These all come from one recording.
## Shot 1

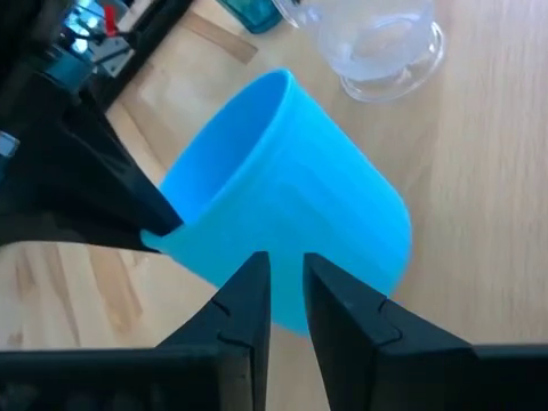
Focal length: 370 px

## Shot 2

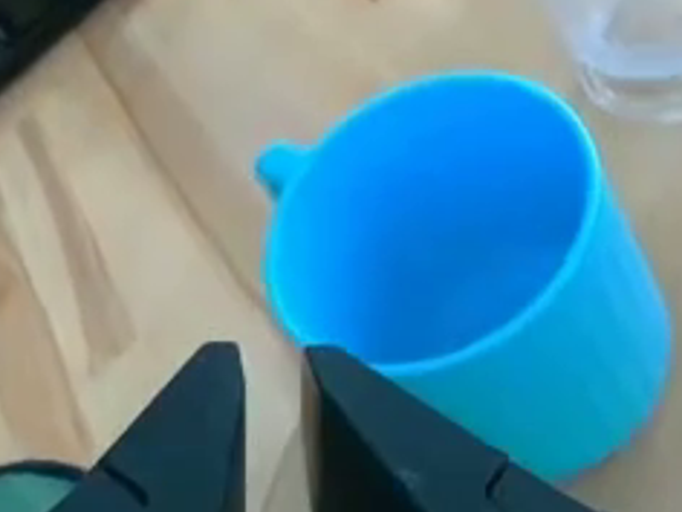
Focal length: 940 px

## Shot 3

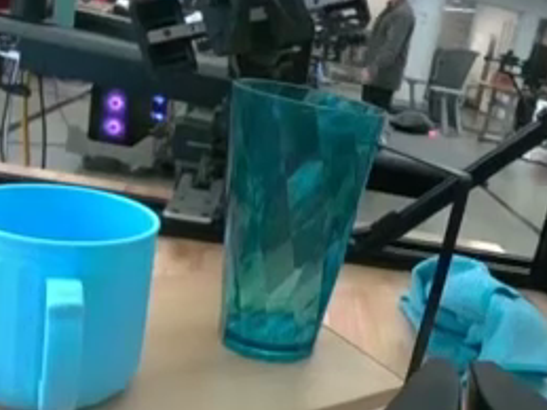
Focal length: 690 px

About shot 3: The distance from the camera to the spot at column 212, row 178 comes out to 0.761 metres.
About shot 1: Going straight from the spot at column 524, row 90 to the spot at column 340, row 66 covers 0.101 metres.
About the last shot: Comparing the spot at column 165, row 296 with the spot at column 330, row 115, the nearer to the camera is the spot at column 330, row 115.
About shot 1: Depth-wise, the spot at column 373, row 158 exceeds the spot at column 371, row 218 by 0.076 metres.
